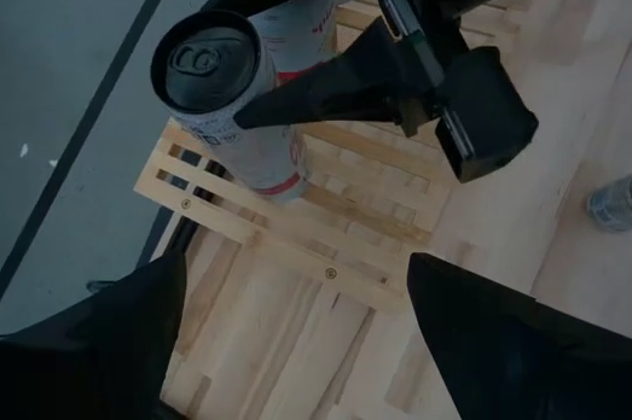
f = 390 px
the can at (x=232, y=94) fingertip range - 0.10 m
